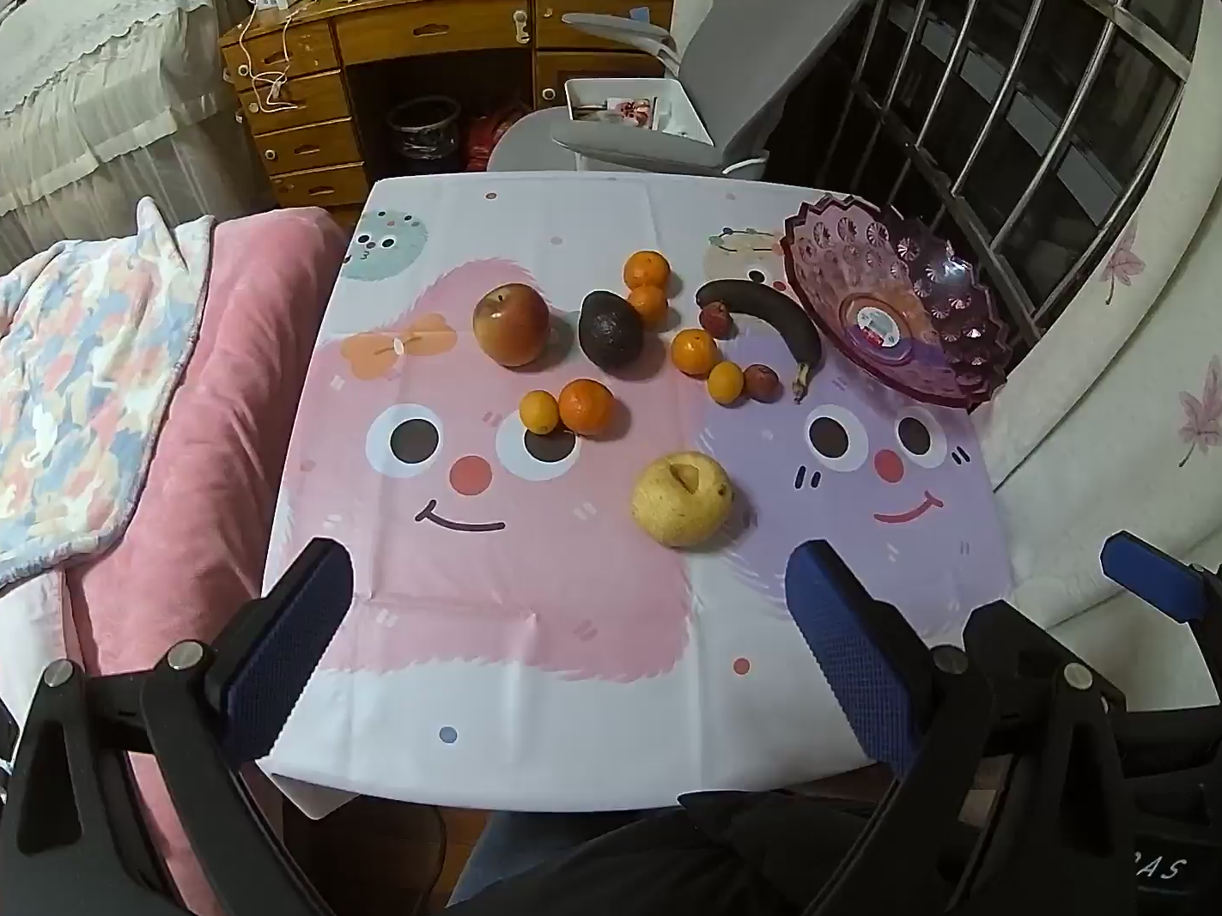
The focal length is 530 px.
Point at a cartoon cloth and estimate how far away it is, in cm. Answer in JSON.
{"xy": [532, 614], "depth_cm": 35.3}
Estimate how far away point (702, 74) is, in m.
0.84
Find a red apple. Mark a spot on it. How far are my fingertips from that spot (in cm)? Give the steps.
Where the fingertips would meet: at (562, 535), depth ≈ 13.1 cm
Red apple: at (511, 324), depth ≈ 42.4 cm
Forward = object depth − fingertip depth = 42.4 − 13.1 = 29.3 cm
Right of the fingertips ≈ -4.2 cm
Down from the fingertips ≈ -9.4 cm
Distance = √(forward² + right² + down²) = √(29.3² + (-4.2)² + (-9.4)²) = 31.1 cm
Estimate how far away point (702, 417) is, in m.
0.43
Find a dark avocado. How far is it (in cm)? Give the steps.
Location: (610, 330)
Edge pixels: (611, 292), (611, 372)
Span in the image = 372 − 292 = 80 px
True span ≈ 6.8 cm
Depth = focal length × true span / span in the image = 530 × 6.8 / 80 = 45.0 cm
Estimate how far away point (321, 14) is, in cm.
92.6
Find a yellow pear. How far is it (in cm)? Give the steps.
Location: (683, 500)
Edge pixels: (652, 538), (713, 458)
Span in the image = √((713 − 652)² + (538 − 458)²) = 101 px
True span ≈ 6.8 cm
Depth = focal length × true span / span in the image = 530 × 6.8 / 101 = 35.7 cm
